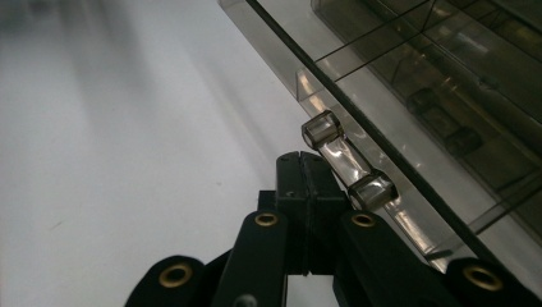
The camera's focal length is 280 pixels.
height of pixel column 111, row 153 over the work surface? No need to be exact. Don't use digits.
zero centimetres
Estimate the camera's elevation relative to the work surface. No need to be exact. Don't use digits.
thirteen centimetres
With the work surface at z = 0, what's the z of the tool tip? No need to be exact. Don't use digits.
three centimetres
